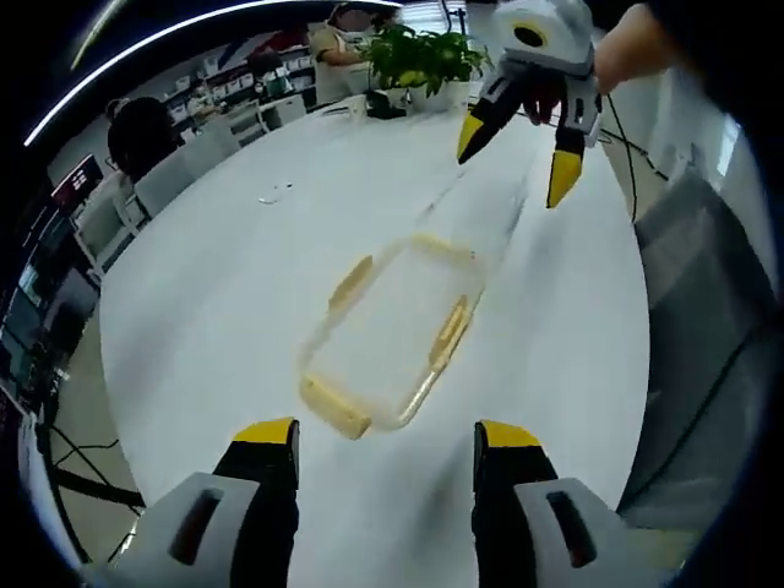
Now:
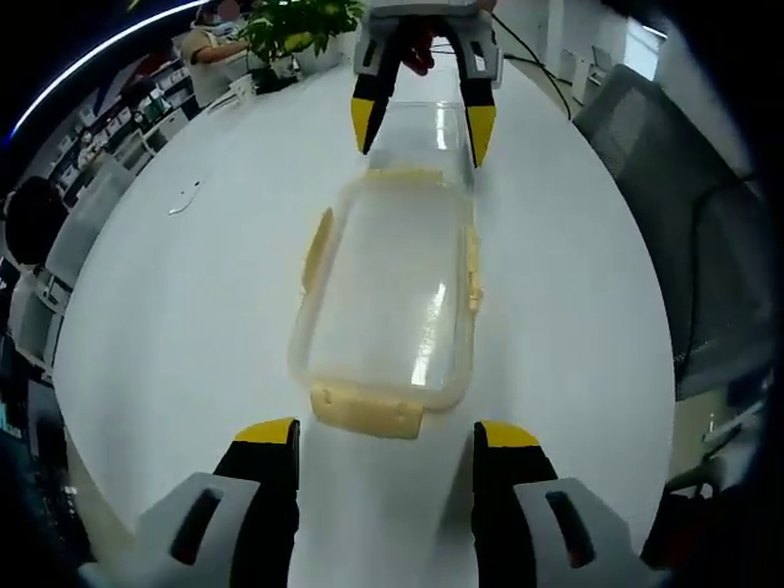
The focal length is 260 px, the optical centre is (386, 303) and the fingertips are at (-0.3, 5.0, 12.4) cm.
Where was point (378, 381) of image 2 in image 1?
[350, 391]
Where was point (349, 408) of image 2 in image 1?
[321, 399]
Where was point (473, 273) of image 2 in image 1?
[447, 342]
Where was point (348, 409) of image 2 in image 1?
[320, 399]
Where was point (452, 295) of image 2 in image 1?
[427, 353]
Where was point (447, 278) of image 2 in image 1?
[430, 339]
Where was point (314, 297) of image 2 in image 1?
[334, 317]
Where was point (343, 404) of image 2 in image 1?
[318, 393]
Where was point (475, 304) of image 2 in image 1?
[440, 364]
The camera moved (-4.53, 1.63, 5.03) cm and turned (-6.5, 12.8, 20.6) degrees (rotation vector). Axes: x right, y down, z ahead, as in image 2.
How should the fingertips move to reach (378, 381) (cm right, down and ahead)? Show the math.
Same point in image 1: (350, 391)
Lens distortion: small
With the camera's turn undone = (350, 391) rotated by (6.5, -12.8, -20.6) degrees = (321, 380)
Shift in x = 321 - 378 = -57 px
Pixels from centre = 321 - 386 = -65 px
Depth = (focal length * move right - pixels from centre * move ahead) / shift = (260 * (-4.53) - (-65) * 5.03) / (-57) = (-1177.8 - (-326.95)) / (-57) = -850.85 / (-57) = 14.9 cm
Right of the camera = (x - centre x) * depth / focal length = (378 - 386) * 14.9 / 260 = -0.5 cm
Down from the camera = (y - centre y) * depth / focal length = (381 - 303) * 14.9 / 260 = 4.5 cm
Offset = (right, down, depth) - fingertips = (-0.5, 4.5, 14.9) - (-0.3, 5.0, 12.4) = (-0.2, -0.5, 2.5) cm
Would the fingertips close on that exact spot? no
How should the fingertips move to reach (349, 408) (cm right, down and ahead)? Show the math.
Same point in image 1: (321, 399)
Lens distortion: small
With the camera's turn undone = (321, 399) rotated by (6.5, -12.8, -20.6) degrees = (295, 400)
Shift in x = 295 - 349 = -54 px
Pixels from centre = 295 - 386 = -91 px
Depth = (focal length * move right - pixels from centre * move ahead) / shift = (260 * (-4.53) - (-91) * 5.03) / (-54) = (-1177.8 - (-457.73)) / (-54) = -720.07 / (-54) = 13.3 cm
Right of the camera: about -2.0 cm
Down from the camera: about 5.8 cm
Offset = (right, down, depth) - fingertips = (-2.0, 5.8, 13.3) - (-0.3, 5.0, 12.4) = (-1.7, 0.8, 0.9) cm
Would the fingertips close on that exact spot? maybe
